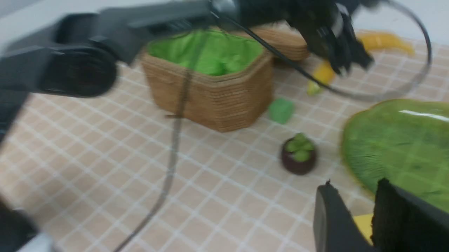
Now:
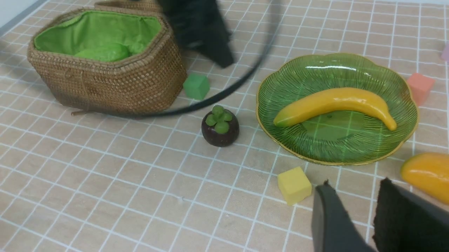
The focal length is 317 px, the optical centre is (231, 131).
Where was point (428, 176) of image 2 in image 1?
out of view
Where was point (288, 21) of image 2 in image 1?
[386, 61]
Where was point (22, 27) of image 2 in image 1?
hidden
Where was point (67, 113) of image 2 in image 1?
[160, 115]
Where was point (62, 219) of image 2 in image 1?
[136, 210]
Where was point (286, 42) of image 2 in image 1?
[380, 82]
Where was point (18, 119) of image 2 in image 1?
[117, 111]
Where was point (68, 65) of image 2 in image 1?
[174, 73]
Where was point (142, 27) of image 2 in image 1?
[243, 48]
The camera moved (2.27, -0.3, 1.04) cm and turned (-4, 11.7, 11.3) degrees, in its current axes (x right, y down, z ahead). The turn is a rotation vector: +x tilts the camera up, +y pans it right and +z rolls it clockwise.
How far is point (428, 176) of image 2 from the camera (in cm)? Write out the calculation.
In image 1: out of view, so can't triangulate
Depth by eye ≈ 41.0 cm
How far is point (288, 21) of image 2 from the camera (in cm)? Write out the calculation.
In image 1: (386, 61)
Lens distortion: small
Corrected for the turn = (386, 61) rotated by (4, -11.7, -11.3) degrees = (297, 22)
Parallax in x = 297 - 288 = 9 px, too small to triangulate
Depth by eye ≈ 75.1 cm
